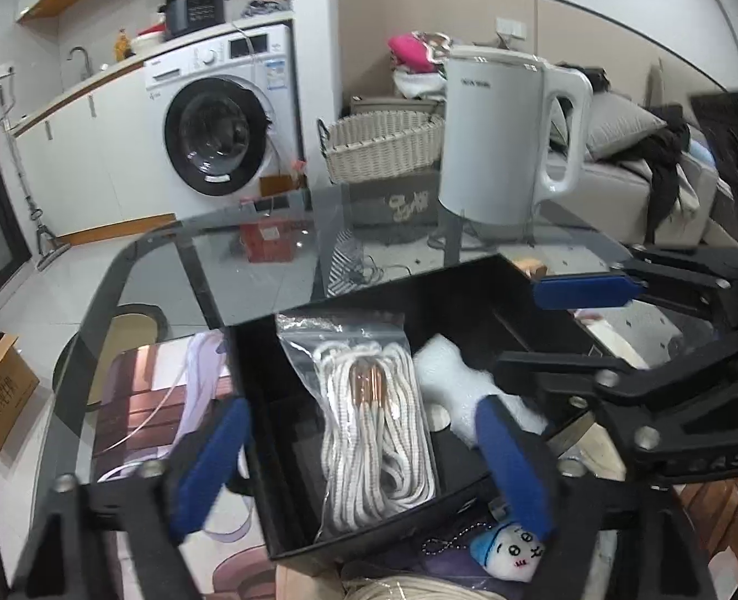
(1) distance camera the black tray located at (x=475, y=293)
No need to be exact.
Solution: 22 centimetres.
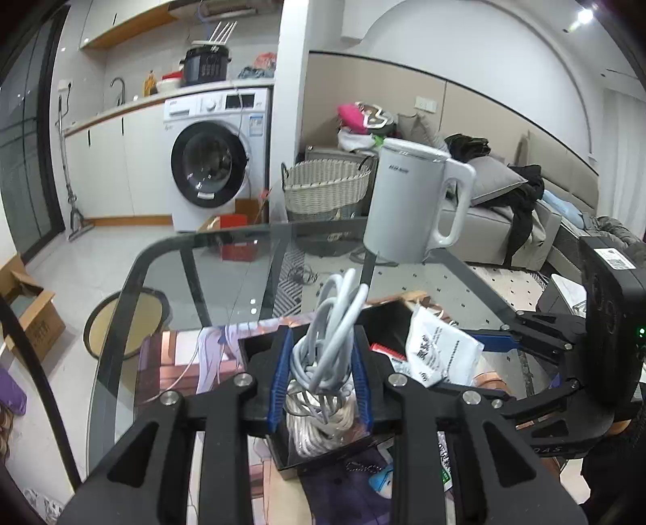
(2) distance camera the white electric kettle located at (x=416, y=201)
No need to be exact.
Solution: 40 centimetres.
